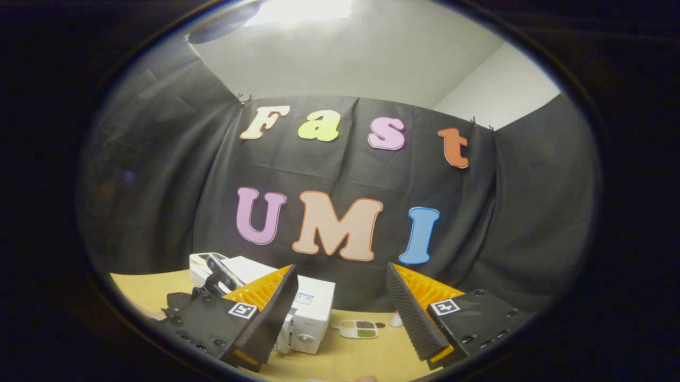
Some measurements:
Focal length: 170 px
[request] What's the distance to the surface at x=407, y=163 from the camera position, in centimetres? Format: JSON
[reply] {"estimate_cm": 78.3}
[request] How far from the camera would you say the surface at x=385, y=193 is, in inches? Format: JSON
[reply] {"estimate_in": 30.1}
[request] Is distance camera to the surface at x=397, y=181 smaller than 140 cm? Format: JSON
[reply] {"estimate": true}
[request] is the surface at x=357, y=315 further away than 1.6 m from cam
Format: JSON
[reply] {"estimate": false}
